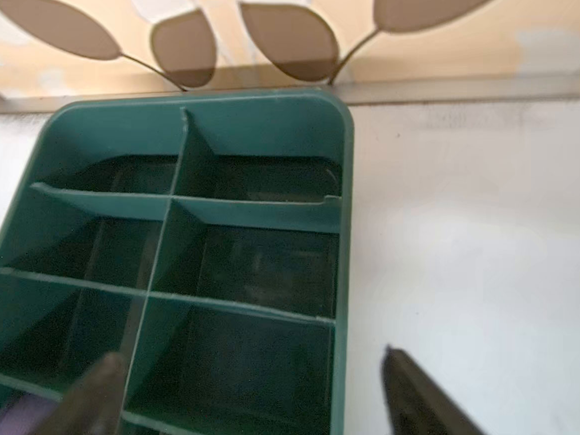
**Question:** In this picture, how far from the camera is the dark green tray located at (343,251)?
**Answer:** 18.5 cm

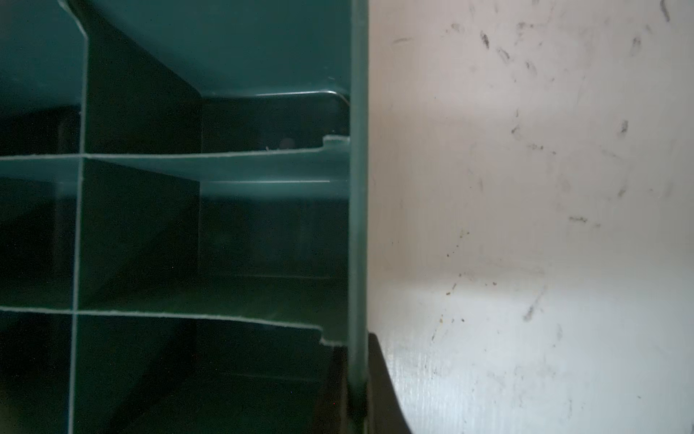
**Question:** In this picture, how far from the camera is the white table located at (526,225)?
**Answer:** 14.3 cm

